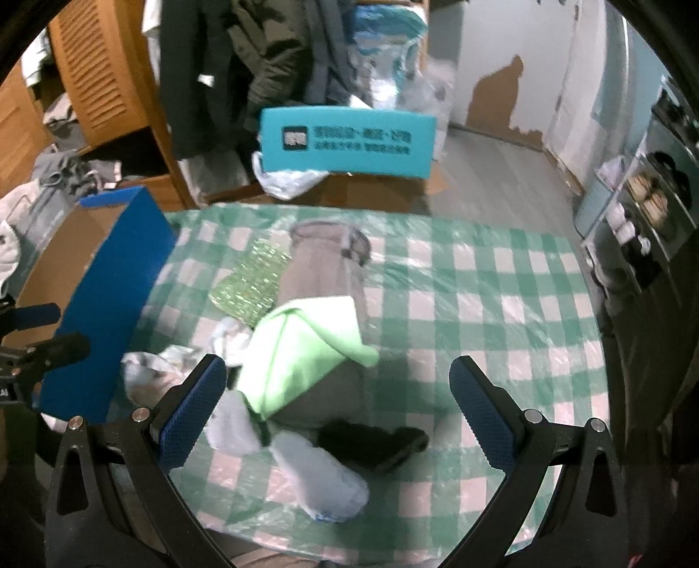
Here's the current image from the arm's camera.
**Question:** Please give distance of the spot at pixel column 329, row 199 from the black sock seen at column 371, row 439. Use millimeters. Roughly is fine.
**Answer:** 510 millimeters

**Question:** Estimate depth: the spot at pixel column 463, row 333. Use millimeters. Roughly is fine.
**Answer:** 276 millimeters

**Question:** Which one is closer to the lens, the black sock seen at column 371, row 439 or the light green cloth seen at column 302, row 354, in this image?
**Answer:** the black sock

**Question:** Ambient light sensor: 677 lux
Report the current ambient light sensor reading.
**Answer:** The ambient light sensor reads 677 lux.

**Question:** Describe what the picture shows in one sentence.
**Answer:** Gripper jaws reach over a table with a checked cover, where assorted fabric items are piled near an open blue box, with hanging clothes and a shoe rack in the background.

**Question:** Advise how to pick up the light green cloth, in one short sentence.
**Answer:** Pinch a raised fold of the cloth and lift it slowly so the things beneath it aren't dragged along.

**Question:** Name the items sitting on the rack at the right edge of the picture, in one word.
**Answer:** Shoes

**Question:** Work out how much farther the spot at pixel column 467, row 184 lies from the camera than the spot at pixel column 162, row 391 does. Use millimeters. Roughly is fine.
**Answer:** 819 millimeters

